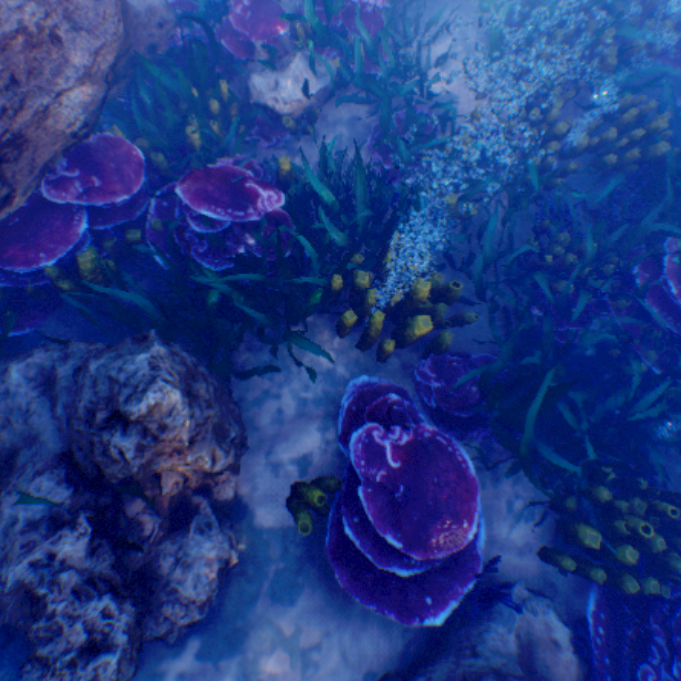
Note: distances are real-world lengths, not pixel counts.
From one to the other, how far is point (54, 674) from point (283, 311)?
300cm

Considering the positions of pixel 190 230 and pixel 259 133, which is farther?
pixel 259 133

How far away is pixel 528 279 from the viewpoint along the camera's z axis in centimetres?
538

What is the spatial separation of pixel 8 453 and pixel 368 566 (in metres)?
2.77

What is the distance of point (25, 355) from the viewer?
3614mm

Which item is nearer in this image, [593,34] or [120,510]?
[120,510]

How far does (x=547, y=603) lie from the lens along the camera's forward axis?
14.7 ft

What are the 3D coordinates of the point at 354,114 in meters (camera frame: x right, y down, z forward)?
(0.19, -3.03, 6.19)

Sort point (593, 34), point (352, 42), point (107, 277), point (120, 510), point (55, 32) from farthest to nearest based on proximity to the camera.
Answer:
point (352, 42) > point (593, 34) > point (107, 277) > point (55, 32) > point (120, 510)

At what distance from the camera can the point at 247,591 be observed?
409 cm

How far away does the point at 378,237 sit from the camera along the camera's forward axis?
5504 millimetres

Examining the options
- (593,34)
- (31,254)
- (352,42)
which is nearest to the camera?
(31,254)

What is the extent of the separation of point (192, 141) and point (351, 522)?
14.4 ft

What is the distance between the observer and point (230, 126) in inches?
229

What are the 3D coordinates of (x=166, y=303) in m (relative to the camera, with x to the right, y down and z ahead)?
(-1.63, -0.37, 4.57)

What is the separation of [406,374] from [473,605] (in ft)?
6.60

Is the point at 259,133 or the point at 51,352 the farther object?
the point at 259,133

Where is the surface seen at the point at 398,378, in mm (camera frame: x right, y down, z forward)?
(578, 348, 4915)

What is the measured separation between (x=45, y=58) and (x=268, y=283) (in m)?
2.64

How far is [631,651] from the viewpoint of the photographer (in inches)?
172

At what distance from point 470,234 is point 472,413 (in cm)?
202

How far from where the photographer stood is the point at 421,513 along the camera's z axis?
12.7ft

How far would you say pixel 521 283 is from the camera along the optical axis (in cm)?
539
